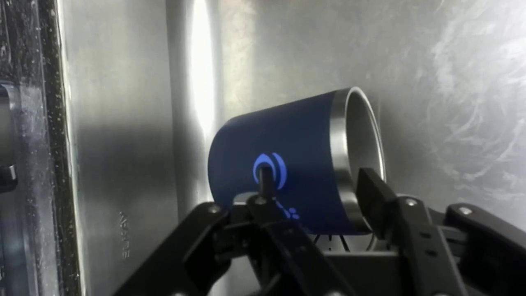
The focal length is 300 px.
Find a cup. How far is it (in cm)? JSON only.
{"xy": [311, 137], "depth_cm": 15.4}
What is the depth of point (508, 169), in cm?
16.3
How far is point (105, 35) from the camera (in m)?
0.241
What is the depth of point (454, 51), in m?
0.172
